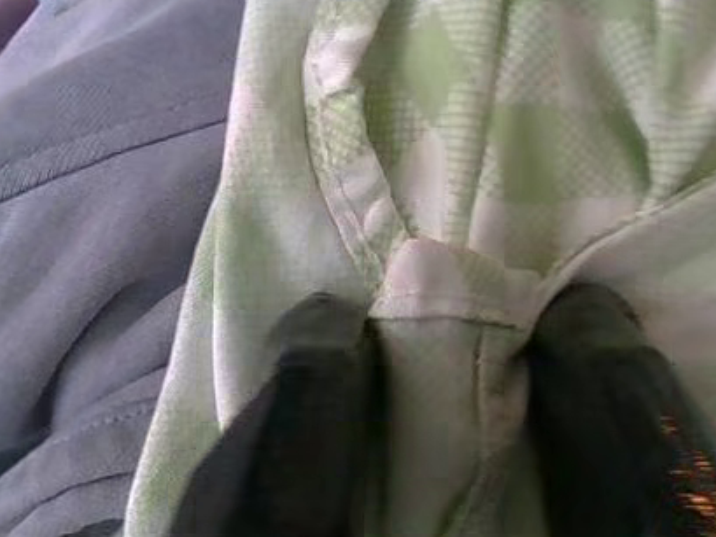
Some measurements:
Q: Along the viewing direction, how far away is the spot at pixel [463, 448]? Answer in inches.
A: 3.2 inches
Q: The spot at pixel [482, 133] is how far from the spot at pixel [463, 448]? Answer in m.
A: 0.040 metres
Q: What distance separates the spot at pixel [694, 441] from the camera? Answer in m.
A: 0.063 metres
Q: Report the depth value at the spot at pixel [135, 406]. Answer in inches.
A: 4.8 inches
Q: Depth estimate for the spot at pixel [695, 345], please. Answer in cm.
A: 9.3 centimetres
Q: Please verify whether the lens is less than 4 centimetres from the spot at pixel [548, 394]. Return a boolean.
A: false
